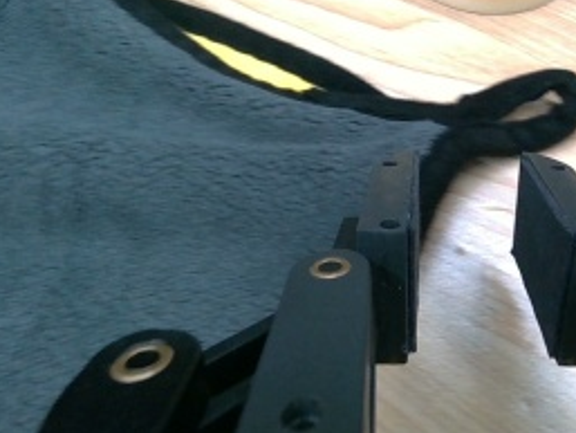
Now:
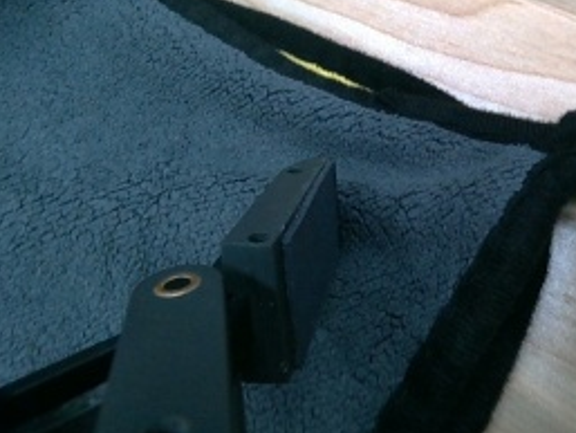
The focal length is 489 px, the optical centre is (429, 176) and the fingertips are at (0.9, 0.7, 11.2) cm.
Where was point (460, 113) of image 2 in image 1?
[377, 100]
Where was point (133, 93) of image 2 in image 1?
[82, 82]
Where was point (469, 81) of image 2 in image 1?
[394, 80]
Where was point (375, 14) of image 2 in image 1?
[316, 24]
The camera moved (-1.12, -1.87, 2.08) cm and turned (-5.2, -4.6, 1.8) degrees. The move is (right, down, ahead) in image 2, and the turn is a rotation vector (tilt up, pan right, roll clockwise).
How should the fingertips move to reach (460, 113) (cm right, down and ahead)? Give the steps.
Match in image 1: (377, 100)
Lens distortion: small
Corrected for the turn = (377, 100) rotated by (5.2, 4.6, -1.8) degrees = (413, 55)
Parallax in y = 55 - 113 = -58 px
Pixels from centre = 55 - 176 = -121 px
Depth = (focal length * move down - pixels from centre * move ahead) / parallax = (489 * (-1.87) - (-121) * 2.08) / (-58) = (-914.43 - (-251.68)) / (-58) = -662.75 / (-58) = 11.4 cm
Right of the camera = (x - centre x) * depth / focal length = (460 - 429) * 11.4 / 489 = 0.7 cm
Down from the camera = (y - centre y) * depth / focal length = (113 - 176) * 11.4 / 489 = -1.5 cm
From the fingertips = (right, down, depth) - fingertips = (0.7, -1.5, 11.4) - (0.9, 0.7, 11.2) = (-0.2, -2.2, 0.2) cm
Would the fingertips close on that exact spot? no
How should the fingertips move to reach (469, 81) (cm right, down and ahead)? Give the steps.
Match in image 1: (394, 80)
Lens distortion: small
Corrected for the turn = (394, 80) rotated by (5.2, 4.6, -1.8) degrees = (429, 34)
Parallax in y = 34 - 81 = -47 px
Pixels from centre = 34 - 176 = -142 px
Depth = (focal length * move down - pixels from centre * move ahead) / parallax = (489 * (-1.87) - (-142) * 2.08) / (-47) = (-914.43 - (-295.36)) / (-47) = -619.07 / (-47) = 13.2 cm
Right of the camera = (x - centre x) * depth / focal length = (469 - 429) * 13.2 / 489 = 1.1 cm
Down from the camera = (y - centre y) * depth / focal length = (81 - 176) * 13.2 / 489 = -2.6 cm
From the fingertips = (right, down, depth) - fingertips = (1.1, -2.6, 13.2) - (0.9, 0.7, 11.2) = (0.2, -3.3, 2.0) cm
Would the fingertips close on that exact spot? no
